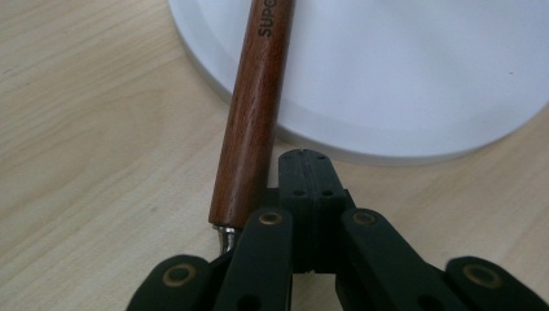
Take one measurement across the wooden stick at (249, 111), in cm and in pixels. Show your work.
Actual size ≈ 1.5 cm
Endpoints: (230, 108), (276, 117)
Size in the image = sqrt((276 - 230)^2 + (117 - 108)^2) = 47 px
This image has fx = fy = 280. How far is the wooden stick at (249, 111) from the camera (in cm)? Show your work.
Distance from the camera = focal length * actual size / size in the image = 280 * 1.5 / 47 = 8.9 cm
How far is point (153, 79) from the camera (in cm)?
12.3
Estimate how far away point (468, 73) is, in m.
0.125
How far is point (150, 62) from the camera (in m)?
0.126
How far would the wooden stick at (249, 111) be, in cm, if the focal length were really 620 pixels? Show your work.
Distance from the camera = focal length * actual size / size in the image = 620 * 1.5 / 47 = 19.8 cm
